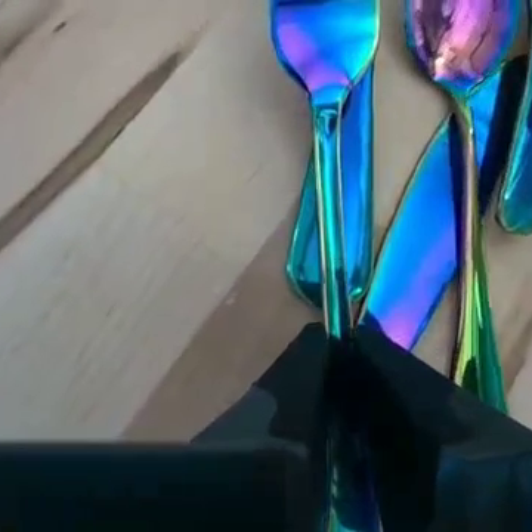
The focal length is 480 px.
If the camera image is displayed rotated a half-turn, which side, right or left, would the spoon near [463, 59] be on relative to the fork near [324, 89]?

Left.

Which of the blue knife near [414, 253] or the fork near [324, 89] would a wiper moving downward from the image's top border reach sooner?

The fork.

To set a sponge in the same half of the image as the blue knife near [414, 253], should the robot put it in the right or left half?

Right.

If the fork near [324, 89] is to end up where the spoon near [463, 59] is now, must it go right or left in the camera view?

Right.

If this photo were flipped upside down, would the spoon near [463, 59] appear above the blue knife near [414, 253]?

No.

